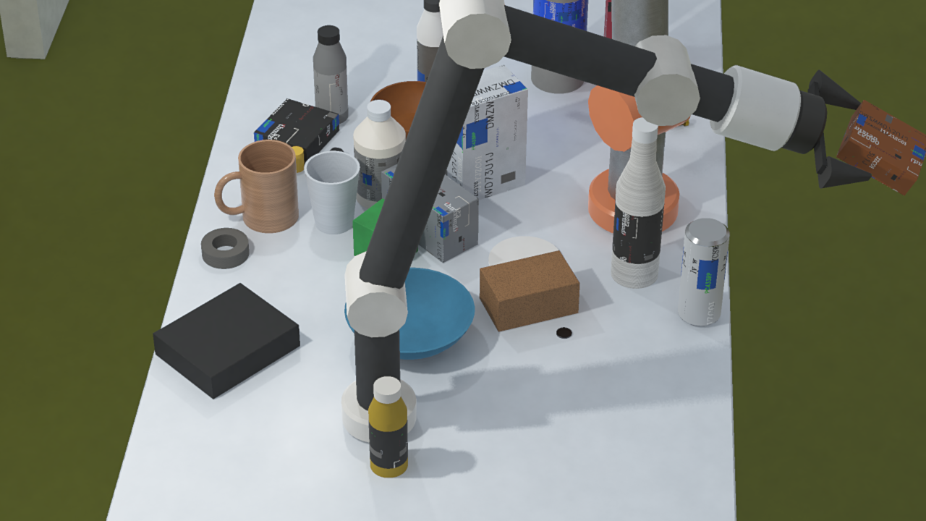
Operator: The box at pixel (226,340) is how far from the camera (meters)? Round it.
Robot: 2.5 m.
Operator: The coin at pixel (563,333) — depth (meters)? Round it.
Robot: 2.6 m.
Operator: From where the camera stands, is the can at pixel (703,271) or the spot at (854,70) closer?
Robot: The can at pixel (703,271).
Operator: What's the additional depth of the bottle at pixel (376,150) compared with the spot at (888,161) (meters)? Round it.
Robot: 0.5 m.
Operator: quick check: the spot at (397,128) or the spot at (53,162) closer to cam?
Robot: The spot at (397,128).
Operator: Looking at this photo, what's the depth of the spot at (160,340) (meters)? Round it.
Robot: 2.5 m.
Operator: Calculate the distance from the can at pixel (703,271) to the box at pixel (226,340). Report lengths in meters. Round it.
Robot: 0.6 m.
